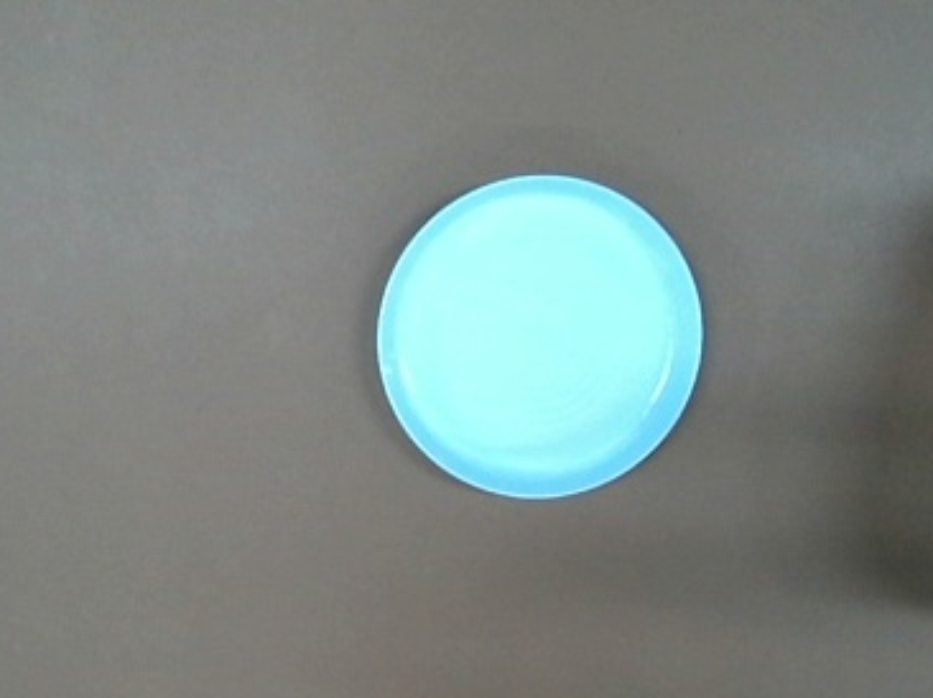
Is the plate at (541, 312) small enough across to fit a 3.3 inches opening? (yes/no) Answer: No
